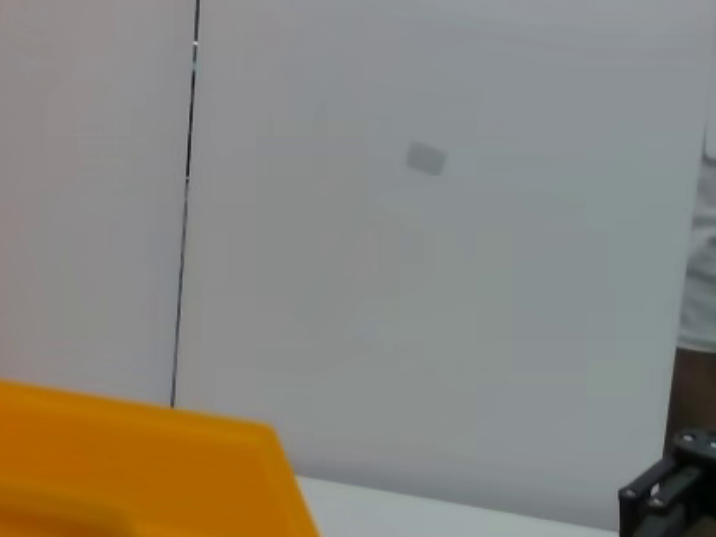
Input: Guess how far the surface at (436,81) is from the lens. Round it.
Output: 0.80 metres
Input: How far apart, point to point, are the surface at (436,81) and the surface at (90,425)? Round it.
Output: 0.40 metres
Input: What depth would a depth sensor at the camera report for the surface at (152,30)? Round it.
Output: 0.80 metres
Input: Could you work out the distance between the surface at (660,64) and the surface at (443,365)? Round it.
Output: 0.27 metres
